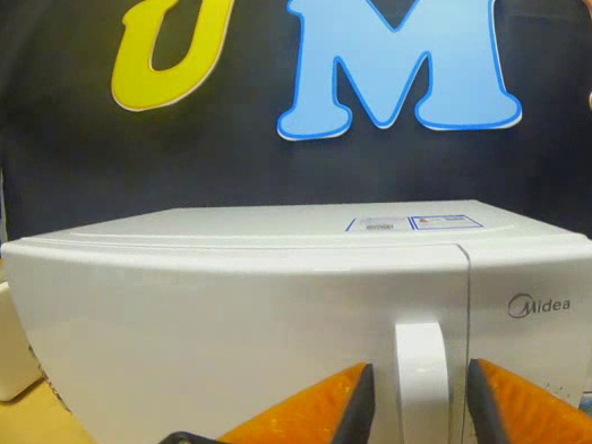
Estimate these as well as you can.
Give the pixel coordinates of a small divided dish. I don't see a small divided dish.
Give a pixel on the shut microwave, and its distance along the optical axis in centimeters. (x=232, y=329), 15.9 centimetres
